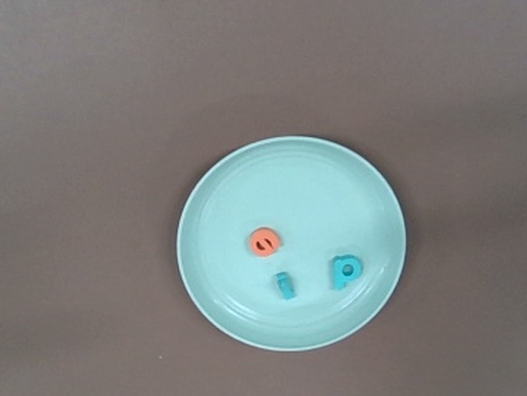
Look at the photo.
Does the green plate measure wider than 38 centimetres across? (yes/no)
No.
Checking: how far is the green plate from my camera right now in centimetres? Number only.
48.7
